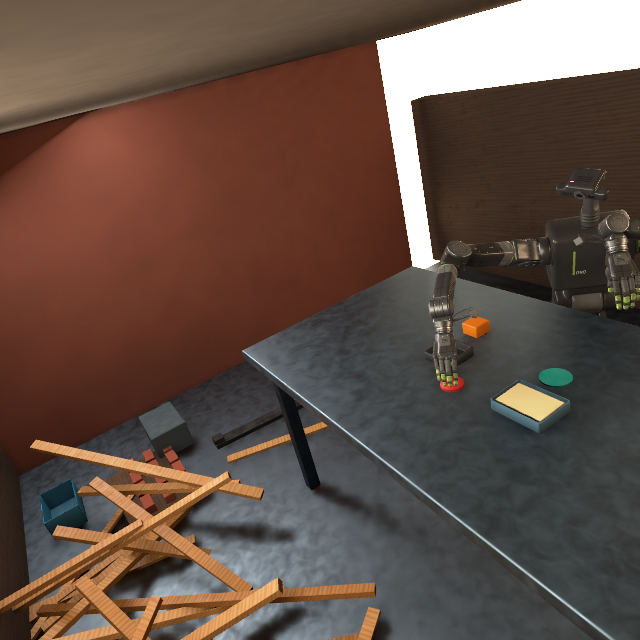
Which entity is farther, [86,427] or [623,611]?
[86,427]

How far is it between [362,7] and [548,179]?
309.3cm

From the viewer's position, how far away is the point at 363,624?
188.3 cm

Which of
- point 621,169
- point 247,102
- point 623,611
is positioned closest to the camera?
point 623,611

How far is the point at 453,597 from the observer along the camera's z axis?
1939 mm

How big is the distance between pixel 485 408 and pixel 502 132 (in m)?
2.76

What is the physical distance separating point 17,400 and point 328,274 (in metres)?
2.37

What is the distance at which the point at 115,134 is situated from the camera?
3.08 meters

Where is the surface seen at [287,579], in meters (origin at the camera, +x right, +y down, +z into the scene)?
(-0.139, 1.109, 2.175)

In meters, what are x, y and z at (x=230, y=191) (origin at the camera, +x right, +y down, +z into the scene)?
(-0.624, -0.897, 3.552)

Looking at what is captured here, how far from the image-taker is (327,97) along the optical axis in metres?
3.75

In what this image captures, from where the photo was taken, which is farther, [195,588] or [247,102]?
[247,102]

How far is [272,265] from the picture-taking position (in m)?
3.88

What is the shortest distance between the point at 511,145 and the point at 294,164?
156.9 centimetres

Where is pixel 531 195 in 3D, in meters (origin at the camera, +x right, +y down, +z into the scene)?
(1.533, -0.902, 3.689)

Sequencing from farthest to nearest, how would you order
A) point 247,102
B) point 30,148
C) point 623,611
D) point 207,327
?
point 207,327
point 247,102
point 30,148
point 623,611

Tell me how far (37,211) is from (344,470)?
229.6 cm

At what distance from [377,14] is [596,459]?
120.5 cm

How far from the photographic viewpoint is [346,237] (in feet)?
13.69

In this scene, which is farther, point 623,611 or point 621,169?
point 621,169

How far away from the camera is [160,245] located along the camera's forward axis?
3396 millimetres

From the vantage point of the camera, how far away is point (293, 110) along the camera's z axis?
3.64 meters

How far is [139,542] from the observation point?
235.9 cm
